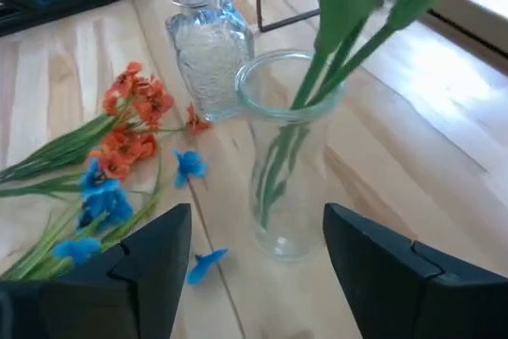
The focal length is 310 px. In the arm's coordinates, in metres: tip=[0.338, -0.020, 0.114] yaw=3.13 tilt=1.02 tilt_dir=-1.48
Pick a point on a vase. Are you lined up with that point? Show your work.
Vase: pixel (209, 31)
Going straight down, the gripper lands at: (282, 305)
Gap right in the image ≈ -0.035 m
Gap up in the image ≈ 0.182 m
Image right, in the arm's axes = (cos(yaw), sin(yaw)) = (cos(3.13), sin(3.13)) = (-1.000, 0.012)
Image up, in the arm's axes = (-sin(yaw), cos(yaw)) = (-0.012, -1.000)
Move = gap right × image right + gap up × image up = -0.035 × (-1.000, 0.012) + 0.182 × (-0.012, -1.000) = (0.033, -0.182) m
Target = tip + move = (0.338, -0.020) + (0.033, -0.182) = (0.371, -0.202) m
Distance to move = √(0.033² + (-0.182)²) = 0.185 m
Lined up (within 0.02 m)? 0.185 ≥ 0.02, so no
